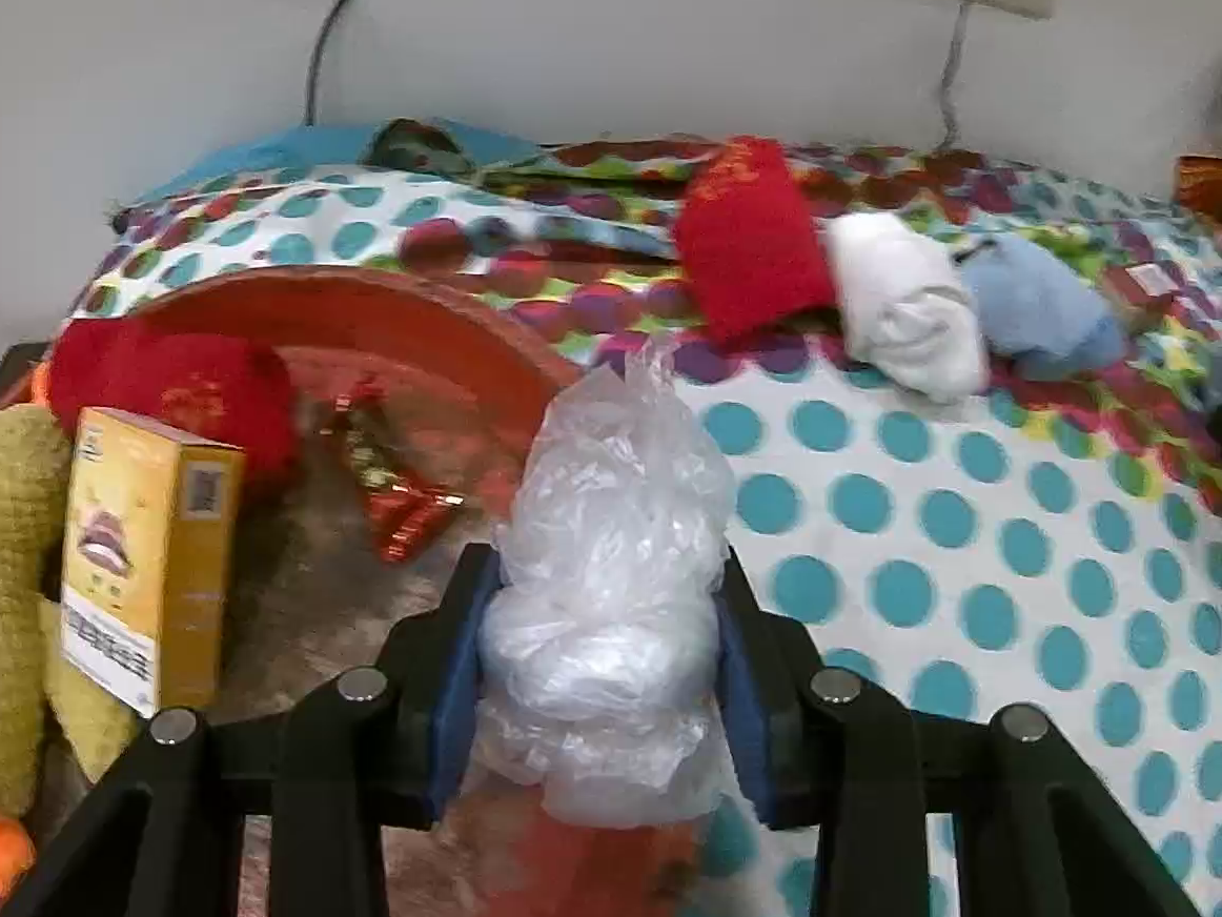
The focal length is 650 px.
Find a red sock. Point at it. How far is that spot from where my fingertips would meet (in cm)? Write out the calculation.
Where the fingertips would meet: pixel (595, 556), depth ≈ 13.1 cm
Red sock: pixel (751, 252), depth ≈ 24.7 cm
Ahead = object depth - fingertip depth = 24.7 - 13.1 = 11.6 cm
Right of the fingertips ≈ 6.1 cm
Down from the fingertips ≈ -8.8 cm
Straight-line distance = sqrt(ahead^2 + right^2 + down^2) = sqrt(11.6^2 + 6.1^2 + (-8.8)^2) = 15.8 cm
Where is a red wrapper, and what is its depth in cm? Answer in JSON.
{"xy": [399, 505], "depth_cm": 20.0}
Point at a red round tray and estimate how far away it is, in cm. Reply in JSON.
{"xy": [420, 316], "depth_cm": 23.5}
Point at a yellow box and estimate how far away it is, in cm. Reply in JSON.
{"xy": [146, 557], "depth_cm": 14.3}
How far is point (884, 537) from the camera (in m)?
0.20
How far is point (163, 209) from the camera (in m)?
0.32
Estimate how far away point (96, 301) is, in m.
0.27
